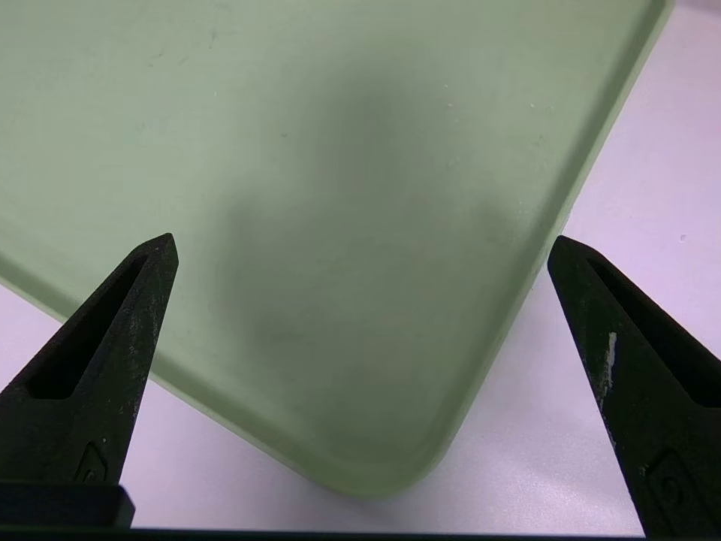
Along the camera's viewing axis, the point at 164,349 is 20cm out.
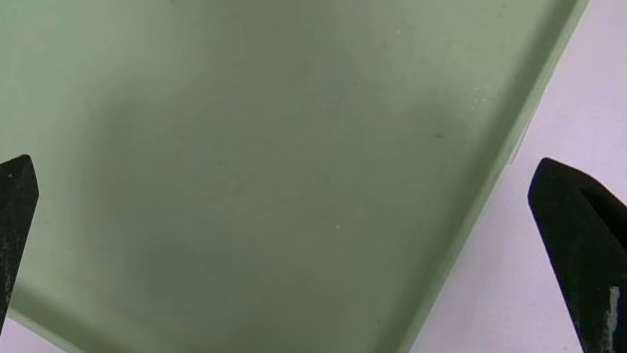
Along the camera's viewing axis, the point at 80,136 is 20cm out.
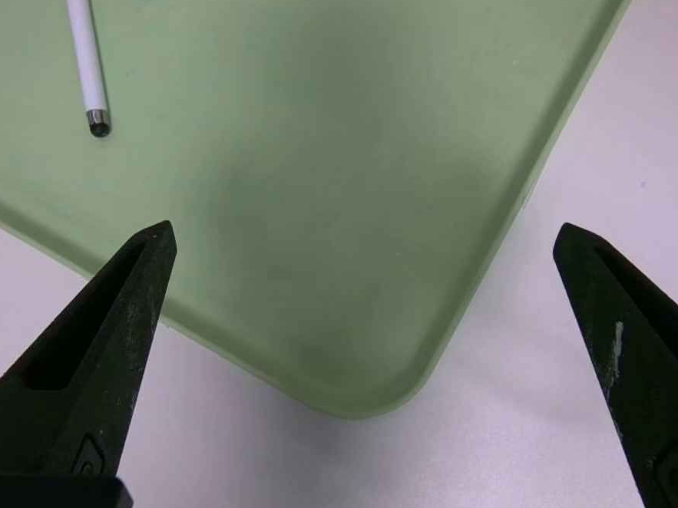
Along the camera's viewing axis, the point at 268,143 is 21cm out.
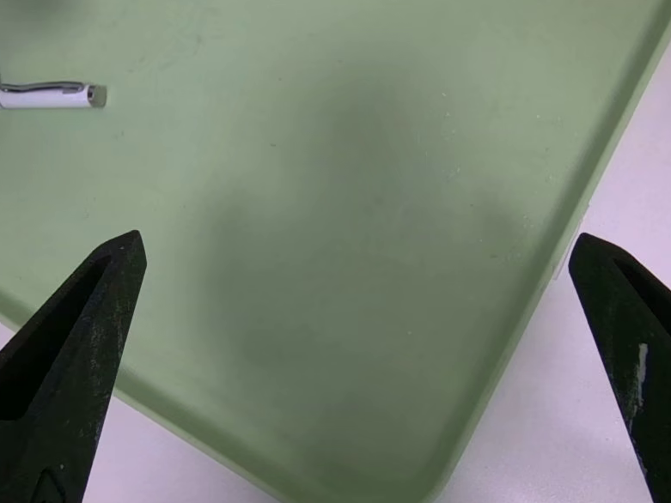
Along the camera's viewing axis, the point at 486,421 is 19cm out.
